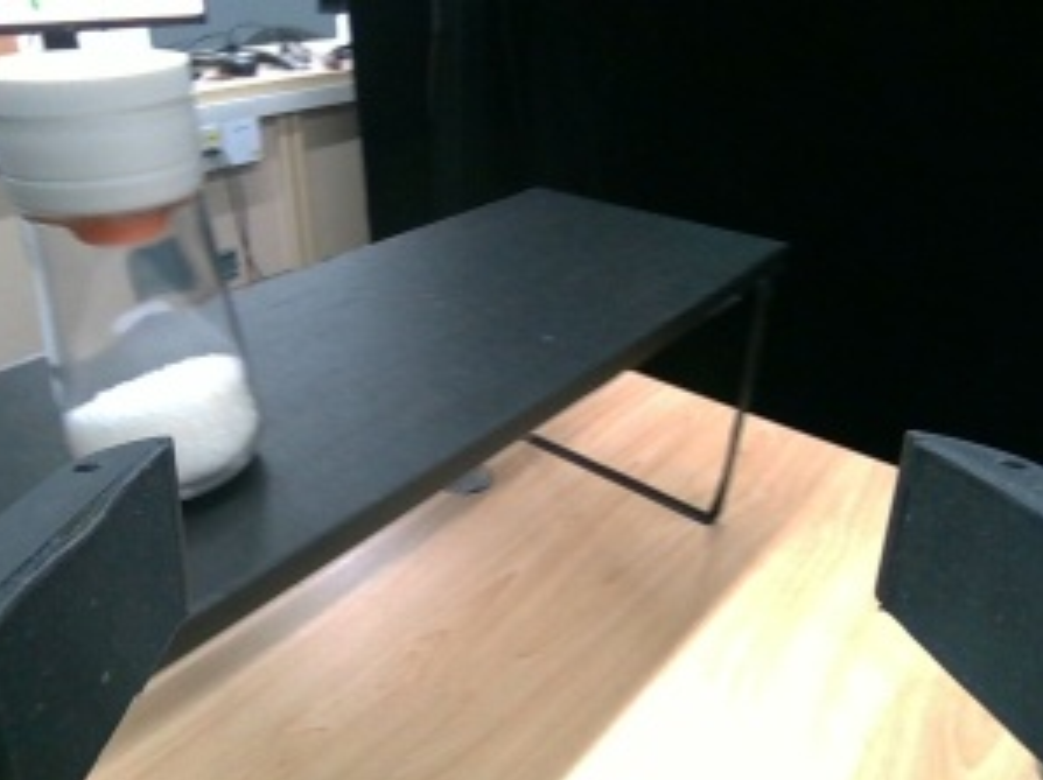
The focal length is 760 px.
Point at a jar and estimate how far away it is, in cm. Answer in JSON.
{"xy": [89, 113], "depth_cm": 20.9}
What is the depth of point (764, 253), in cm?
47.2
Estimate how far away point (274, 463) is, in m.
0.286
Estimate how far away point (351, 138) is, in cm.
188.2
